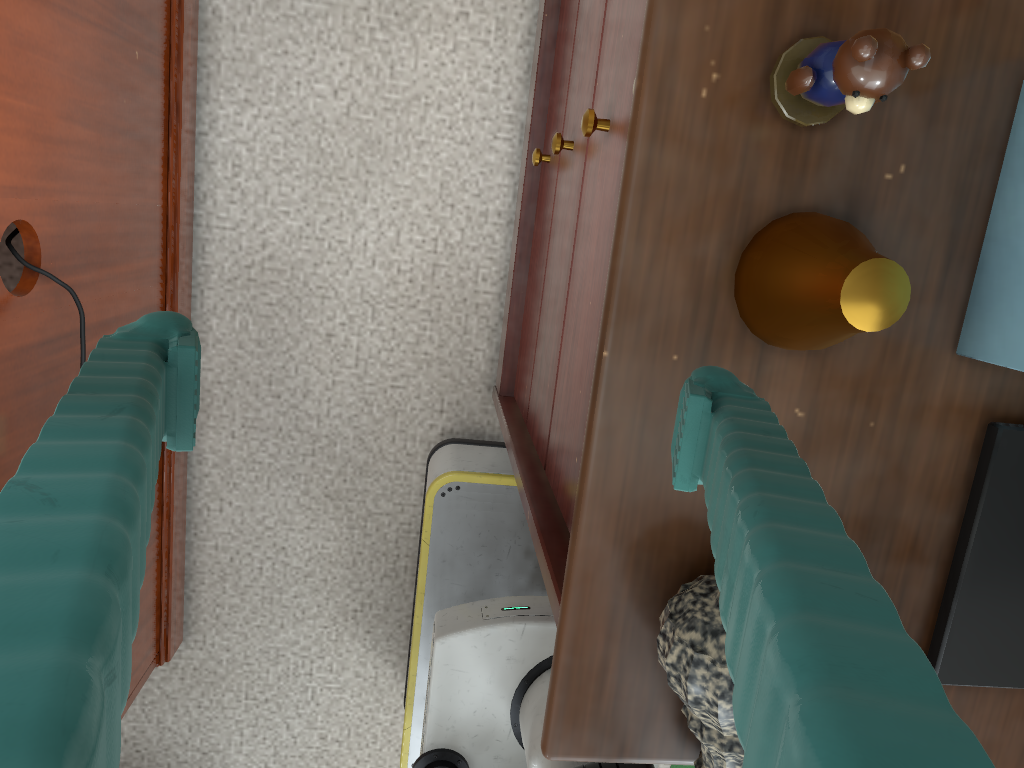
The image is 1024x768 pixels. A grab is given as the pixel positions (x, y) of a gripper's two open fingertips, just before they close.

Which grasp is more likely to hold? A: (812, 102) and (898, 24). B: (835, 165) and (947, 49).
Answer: A

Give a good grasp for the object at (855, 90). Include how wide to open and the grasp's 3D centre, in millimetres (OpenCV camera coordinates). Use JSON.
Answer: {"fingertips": [[847, 13], [872, 130]], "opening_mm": 62, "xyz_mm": [186, -166, 391]}

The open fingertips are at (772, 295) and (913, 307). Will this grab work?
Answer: Yes

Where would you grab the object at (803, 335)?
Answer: [[835, 360], [855, 216]]

